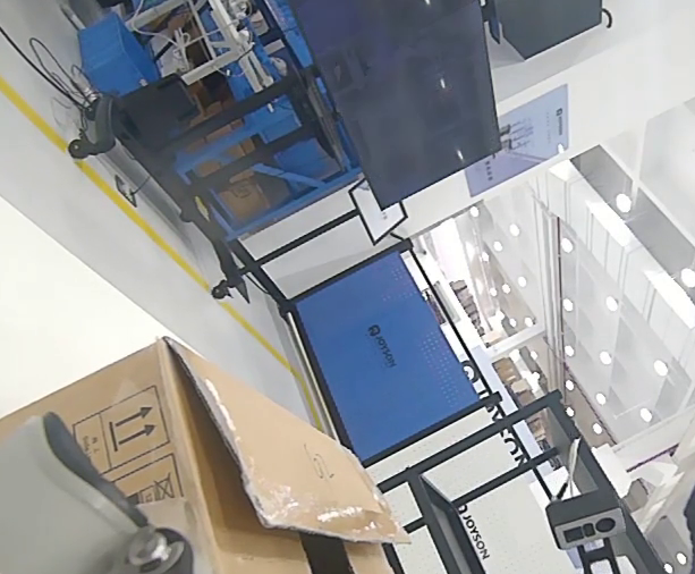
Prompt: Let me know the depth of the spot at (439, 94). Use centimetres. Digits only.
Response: 300.9

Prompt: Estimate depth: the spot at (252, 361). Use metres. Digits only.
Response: 3.158

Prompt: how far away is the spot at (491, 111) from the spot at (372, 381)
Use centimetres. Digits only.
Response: 187.0

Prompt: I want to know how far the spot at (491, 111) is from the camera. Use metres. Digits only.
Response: 3.182

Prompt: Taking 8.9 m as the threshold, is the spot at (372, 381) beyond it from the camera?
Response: No

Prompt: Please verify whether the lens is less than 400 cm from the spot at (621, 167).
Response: No

